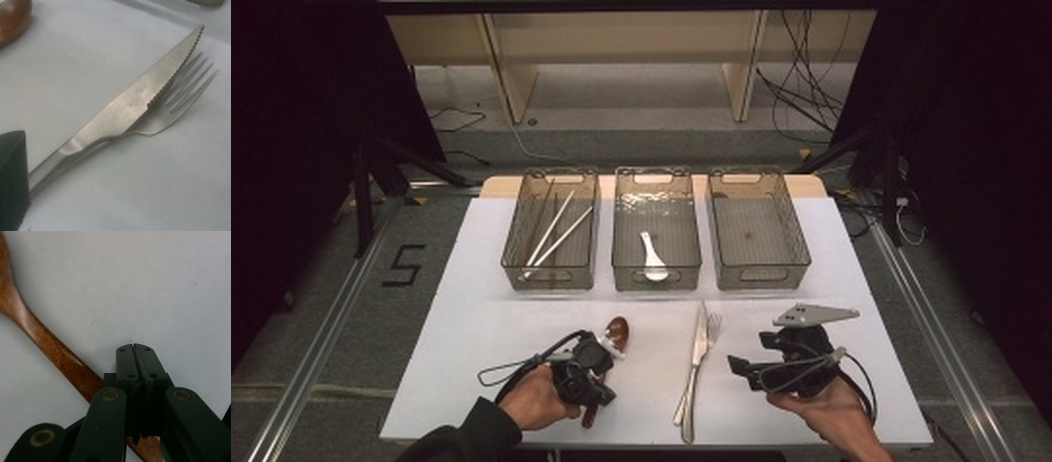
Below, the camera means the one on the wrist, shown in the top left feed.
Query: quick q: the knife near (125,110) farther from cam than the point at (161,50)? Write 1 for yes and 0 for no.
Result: 0
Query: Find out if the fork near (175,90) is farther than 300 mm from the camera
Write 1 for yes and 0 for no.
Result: 0
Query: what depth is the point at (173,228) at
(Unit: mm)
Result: The point at (173,228) appears at a camera distance of 182 mm.
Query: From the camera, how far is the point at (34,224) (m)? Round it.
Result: From the viewpoint of this photo, the point at (34,224) is 0.19 m away.
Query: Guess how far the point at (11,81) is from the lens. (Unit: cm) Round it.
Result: The point at (11,81) sits 25 cm from the camera.
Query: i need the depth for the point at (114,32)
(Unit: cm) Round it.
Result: The distance between the lens and the point at (114,32) is 26 cm.
